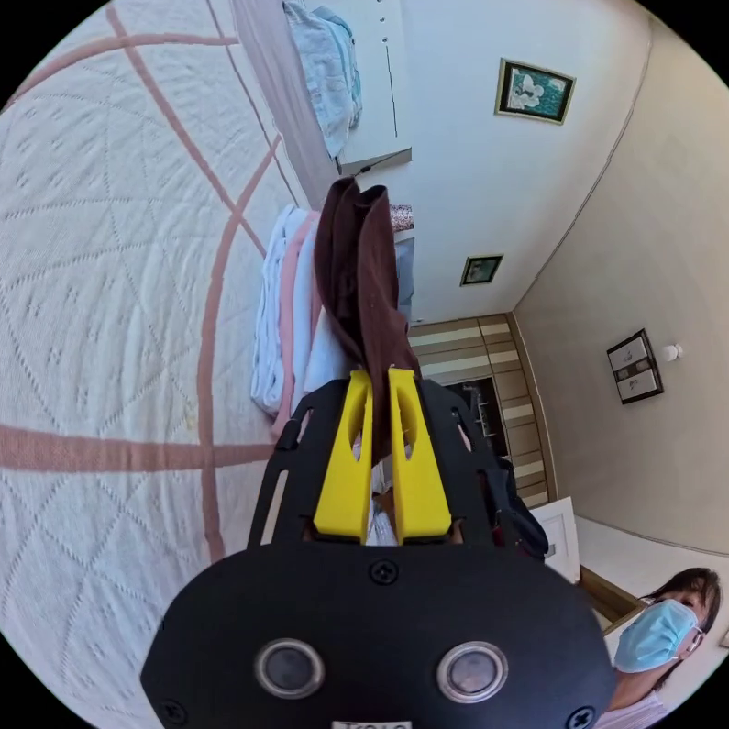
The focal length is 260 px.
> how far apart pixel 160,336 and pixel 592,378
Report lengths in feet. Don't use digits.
twelve feet
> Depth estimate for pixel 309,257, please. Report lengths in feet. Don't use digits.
one foot
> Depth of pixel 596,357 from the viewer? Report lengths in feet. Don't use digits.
seven feet
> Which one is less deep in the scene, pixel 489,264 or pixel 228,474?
pixel 228,474
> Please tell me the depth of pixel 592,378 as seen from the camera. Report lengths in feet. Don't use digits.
eight feet
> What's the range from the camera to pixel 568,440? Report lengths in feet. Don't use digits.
nine feet
